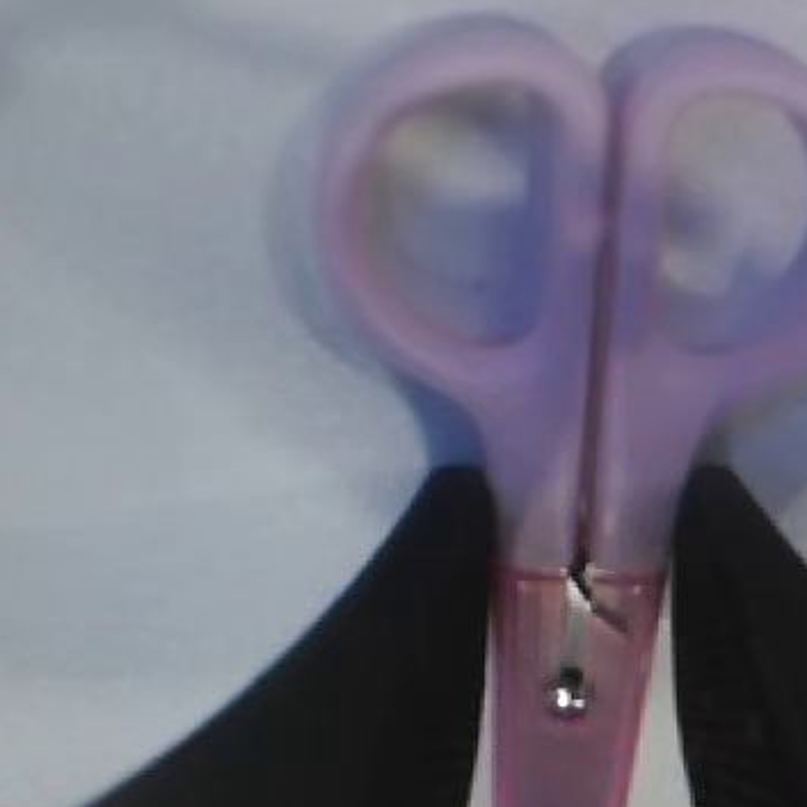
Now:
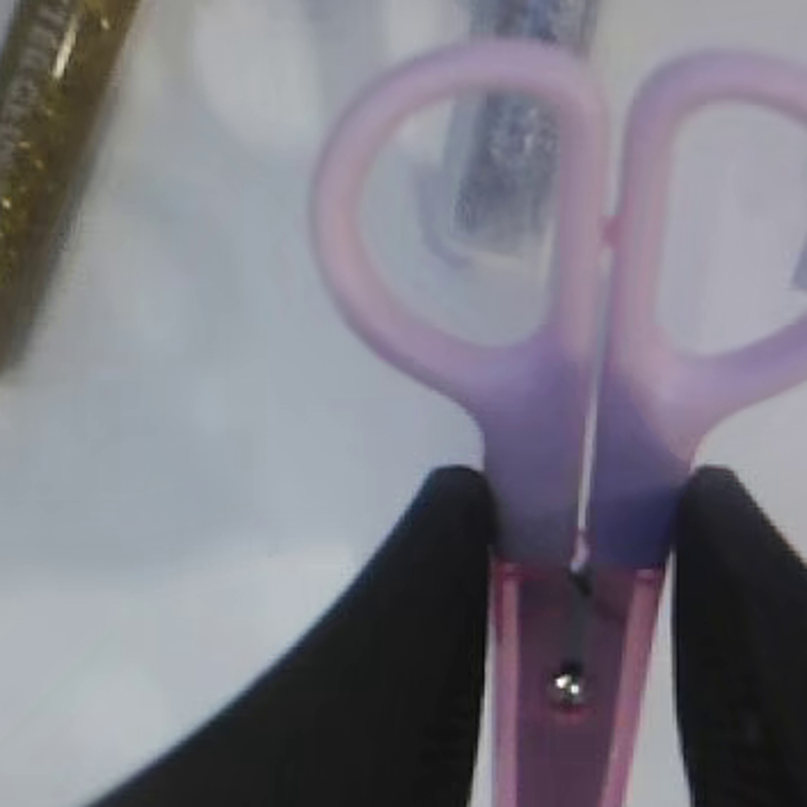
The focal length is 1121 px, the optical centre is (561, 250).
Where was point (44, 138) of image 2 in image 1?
out of view
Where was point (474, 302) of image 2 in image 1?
out of view
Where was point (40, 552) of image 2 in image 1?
out of view
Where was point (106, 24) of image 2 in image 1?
out of view
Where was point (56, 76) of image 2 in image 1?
out of view
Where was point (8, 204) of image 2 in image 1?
out of view
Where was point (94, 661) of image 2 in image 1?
out of view
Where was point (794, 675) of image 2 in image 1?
on the gripper
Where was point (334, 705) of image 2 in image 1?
on the gripper
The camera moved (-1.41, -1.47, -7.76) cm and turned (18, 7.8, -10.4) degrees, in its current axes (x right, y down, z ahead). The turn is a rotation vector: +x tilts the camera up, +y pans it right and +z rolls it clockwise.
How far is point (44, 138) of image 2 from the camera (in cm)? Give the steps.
Same point in image 1: out of view, so can't triangulate
Estimated depth ≈ 15.2 cm
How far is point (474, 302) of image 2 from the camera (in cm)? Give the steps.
Same point in image 1: out of view, so can't triangulate
Estimated depth ≈ 17.2 cm
